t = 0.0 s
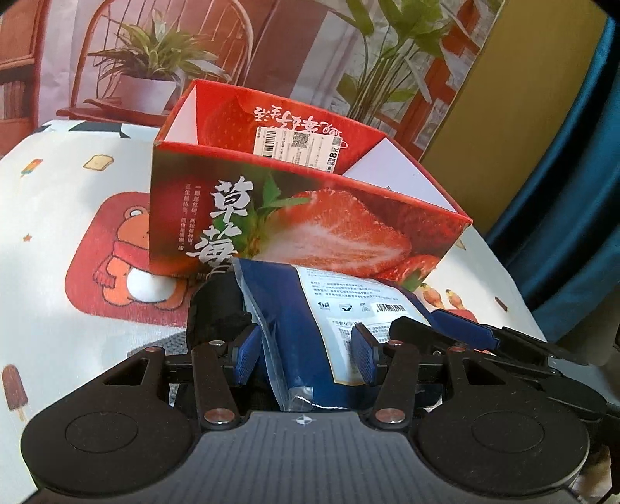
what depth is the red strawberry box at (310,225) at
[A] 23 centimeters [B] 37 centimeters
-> A
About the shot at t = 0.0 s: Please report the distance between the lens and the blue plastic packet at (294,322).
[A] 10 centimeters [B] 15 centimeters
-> B
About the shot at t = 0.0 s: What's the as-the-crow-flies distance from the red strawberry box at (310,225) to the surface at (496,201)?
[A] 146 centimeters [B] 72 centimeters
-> B
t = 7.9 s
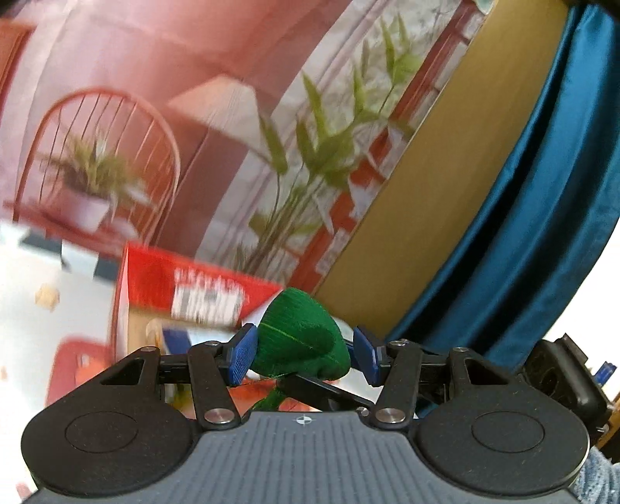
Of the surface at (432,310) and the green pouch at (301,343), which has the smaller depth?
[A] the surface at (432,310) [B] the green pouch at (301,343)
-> B
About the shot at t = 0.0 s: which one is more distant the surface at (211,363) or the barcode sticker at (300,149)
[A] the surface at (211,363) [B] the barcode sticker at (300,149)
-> B
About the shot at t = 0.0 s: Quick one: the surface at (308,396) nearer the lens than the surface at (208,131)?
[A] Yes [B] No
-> A
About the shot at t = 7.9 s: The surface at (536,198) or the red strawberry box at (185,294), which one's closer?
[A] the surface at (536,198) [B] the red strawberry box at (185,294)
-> B
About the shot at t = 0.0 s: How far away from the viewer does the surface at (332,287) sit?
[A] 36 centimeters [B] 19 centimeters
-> B
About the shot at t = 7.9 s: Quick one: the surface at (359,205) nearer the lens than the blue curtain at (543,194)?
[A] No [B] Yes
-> A
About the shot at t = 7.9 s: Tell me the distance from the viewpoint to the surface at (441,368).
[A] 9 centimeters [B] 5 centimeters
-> A
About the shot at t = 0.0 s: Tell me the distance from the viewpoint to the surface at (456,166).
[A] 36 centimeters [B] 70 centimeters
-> B
